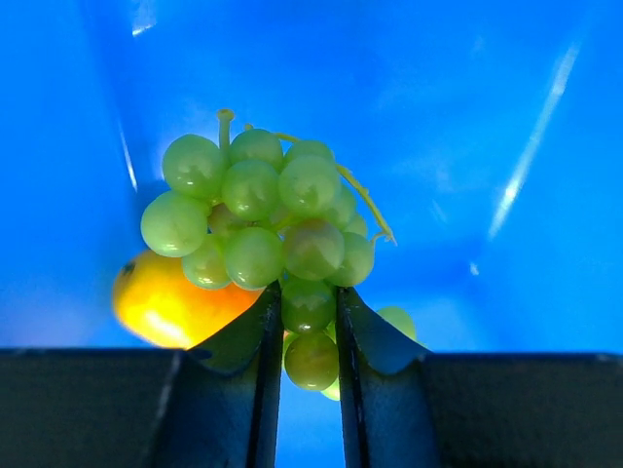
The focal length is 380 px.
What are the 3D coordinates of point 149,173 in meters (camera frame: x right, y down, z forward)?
(-0.088, -0.032, 0.208)

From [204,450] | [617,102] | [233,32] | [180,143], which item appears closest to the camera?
[204,450]

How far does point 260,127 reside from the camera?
0.202 m

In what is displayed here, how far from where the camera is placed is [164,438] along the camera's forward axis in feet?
0.108

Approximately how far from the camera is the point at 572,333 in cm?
23.8

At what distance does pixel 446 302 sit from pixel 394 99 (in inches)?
6.50

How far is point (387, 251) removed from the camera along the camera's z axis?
274mm

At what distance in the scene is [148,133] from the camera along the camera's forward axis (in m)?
0.195

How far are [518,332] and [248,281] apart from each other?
232mm

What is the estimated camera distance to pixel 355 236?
0.431 ft

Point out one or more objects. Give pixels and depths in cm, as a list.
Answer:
- blue bin (487, 146): 23.4 cm

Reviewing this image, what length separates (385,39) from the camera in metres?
0.185

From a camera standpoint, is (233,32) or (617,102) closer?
(233,32)

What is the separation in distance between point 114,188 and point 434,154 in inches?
7.23

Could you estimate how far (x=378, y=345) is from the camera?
79mm

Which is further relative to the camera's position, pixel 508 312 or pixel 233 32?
pixel 508 312

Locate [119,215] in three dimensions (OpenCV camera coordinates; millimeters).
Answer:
(-103, -8, 204)

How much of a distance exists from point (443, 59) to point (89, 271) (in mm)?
207
